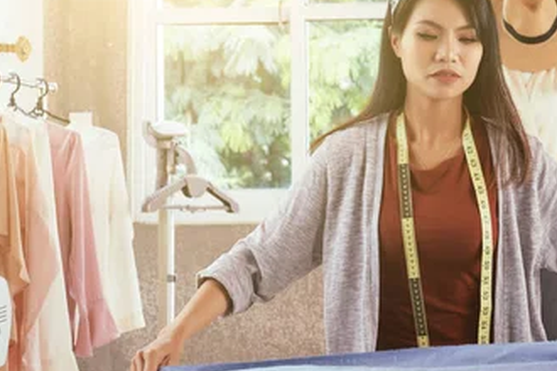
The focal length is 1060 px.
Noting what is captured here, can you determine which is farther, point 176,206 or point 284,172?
point 284,172

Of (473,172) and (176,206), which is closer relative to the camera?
(473,172)

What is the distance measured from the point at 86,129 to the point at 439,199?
202 centimetres

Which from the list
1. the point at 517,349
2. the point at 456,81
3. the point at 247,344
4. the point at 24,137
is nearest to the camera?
the point at 517,349

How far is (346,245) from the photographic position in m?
1.87

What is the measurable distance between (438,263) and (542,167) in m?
0.26

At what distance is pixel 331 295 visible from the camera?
1.87 metres

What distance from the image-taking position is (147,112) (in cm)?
400

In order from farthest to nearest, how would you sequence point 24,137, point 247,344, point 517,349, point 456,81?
point 247,344 > point 24,137 > point 456,81 > point 517,349

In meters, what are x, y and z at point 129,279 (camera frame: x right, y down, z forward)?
(-0.49, 0.31, 3.50)

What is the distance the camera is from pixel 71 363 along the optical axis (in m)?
3.04

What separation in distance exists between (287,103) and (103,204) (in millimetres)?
859

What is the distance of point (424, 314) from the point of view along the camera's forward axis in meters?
1.81

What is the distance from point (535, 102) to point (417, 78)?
5.52 ft

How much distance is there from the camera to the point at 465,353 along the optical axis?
1.39 metres

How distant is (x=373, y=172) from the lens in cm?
187

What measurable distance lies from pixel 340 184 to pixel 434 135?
0.19 m

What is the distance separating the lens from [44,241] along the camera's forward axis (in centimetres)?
301

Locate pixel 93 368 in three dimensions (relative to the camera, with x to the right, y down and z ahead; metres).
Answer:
(-0.68, 0.67, 3.94)

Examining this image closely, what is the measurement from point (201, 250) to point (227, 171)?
319 mm

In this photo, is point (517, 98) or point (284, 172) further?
point (284, 172)

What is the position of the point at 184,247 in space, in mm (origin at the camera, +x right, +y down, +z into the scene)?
(-345, 228, 3951)

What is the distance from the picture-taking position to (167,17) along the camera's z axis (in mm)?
4036
